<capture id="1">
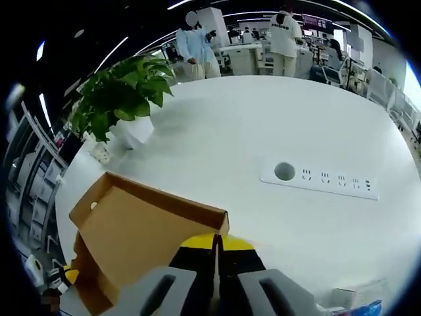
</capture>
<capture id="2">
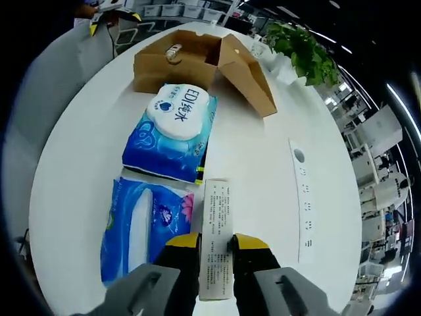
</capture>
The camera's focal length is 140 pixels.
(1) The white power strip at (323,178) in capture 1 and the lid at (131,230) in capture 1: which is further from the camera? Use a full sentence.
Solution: Of the pair the white power strip at (323,178) in capture 1 and the lid at (131,230) in capture 1, the one farther out is the white power strip.
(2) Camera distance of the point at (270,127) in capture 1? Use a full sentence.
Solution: The scene depth at the point at (270,127) in capture 1 is 32.6 cm.
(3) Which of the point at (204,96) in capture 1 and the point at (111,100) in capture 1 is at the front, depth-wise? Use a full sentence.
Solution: In the comparison between the point at (204,96) in capture 1 and the point at (111,100) in capture 1, the closer to the camera is the point at (111,100) in capture 1.
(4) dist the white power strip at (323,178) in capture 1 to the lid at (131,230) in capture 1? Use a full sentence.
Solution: Measured in 3D, the distance from the white power strip at (323,178) in capture 1 to the lid at (131,230) in capture 1 is 35.3 cm.
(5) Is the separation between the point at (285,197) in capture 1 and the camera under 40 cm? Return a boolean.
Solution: true
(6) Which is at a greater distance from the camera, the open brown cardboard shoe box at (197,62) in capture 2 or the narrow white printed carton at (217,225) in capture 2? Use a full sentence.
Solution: Comparing the open brown cardboard shoe box at (197,62) in capture 2 with the narrow white printed carton at (217,225) in capture 2, the object at greater depth is the open brown cardboard shoe box.
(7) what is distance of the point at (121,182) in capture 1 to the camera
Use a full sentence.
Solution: The estimated depth of the point at (121,182) in capture 1 from the camera is 23.0 cm.
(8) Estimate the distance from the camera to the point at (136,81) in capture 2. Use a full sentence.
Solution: Seen from the camera, the point at (136,81) in capture 2 lies at a depth of 19.7 cm.
